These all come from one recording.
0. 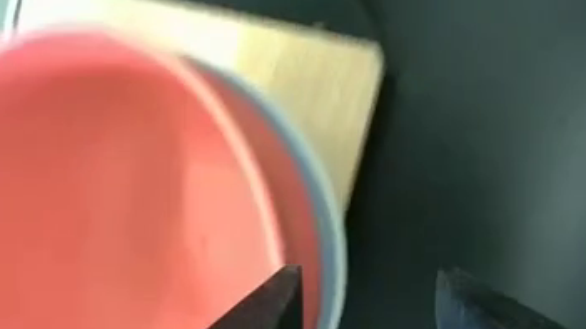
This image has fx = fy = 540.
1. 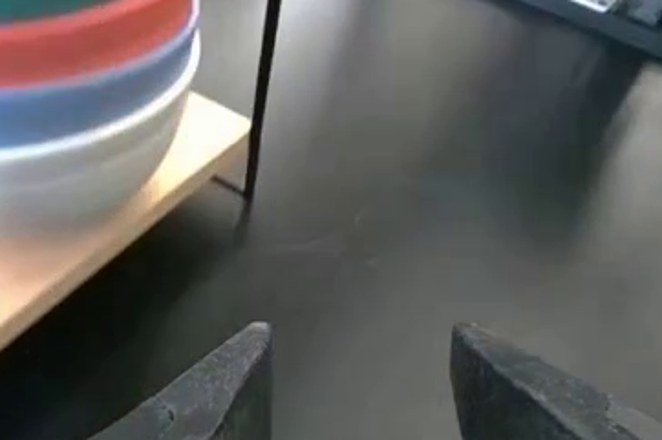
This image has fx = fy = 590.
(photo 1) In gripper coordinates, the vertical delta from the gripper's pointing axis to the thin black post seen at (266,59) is 4 centimeters up.
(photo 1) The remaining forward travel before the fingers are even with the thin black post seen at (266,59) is 21 centimeters.
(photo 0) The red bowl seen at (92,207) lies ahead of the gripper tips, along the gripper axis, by 11 centimeters.
